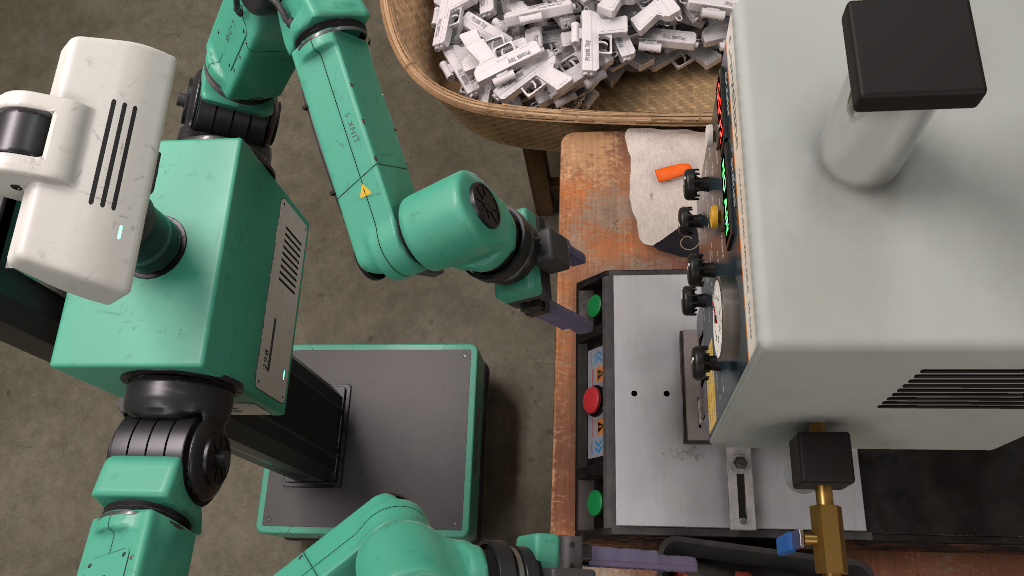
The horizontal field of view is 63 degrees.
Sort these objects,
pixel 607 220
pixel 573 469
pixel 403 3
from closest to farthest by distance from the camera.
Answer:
pixel 573 469, pixel 607 220, pixel 403 3

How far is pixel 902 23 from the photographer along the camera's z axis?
43.9cm

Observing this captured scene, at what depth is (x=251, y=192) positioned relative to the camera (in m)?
0.896

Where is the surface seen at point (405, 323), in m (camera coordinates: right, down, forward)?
(-0.262, 0.087, 2.073)

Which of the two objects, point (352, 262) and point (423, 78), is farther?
point (352, 262)

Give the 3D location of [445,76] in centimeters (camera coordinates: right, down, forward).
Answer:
(-13.1, -41.7, 166.1)

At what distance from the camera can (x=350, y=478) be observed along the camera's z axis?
1.703 meters

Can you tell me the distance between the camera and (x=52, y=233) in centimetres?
62.8

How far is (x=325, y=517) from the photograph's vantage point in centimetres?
168.1

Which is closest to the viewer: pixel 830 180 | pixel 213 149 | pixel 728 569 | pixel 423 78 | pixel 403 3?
pixel 830 180

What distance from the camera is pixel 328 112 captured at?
71.2cm

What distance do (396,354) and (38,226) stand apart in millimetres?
1181

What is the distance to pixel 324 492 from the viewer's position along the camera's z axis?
1699mm

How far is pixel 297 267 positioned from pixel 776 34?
0.643 m

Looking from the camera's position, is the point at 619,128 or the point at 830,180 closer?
the point at 830,180

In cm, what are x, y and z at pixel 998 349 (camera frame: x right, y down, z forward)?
(28.1, 3.6, 48.7)

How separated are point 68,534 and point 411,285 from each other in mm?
995

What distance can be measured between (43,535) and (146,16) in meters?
1.507

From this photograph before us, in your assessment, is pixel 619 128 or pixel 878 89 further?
pixel 619 128

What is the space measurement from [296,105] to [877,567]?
1872 millimetres

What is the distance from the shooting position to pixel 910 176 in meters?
0.527

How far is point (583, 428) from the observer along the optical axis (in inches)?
46.72

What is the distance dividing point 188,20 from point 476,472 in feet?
5.480
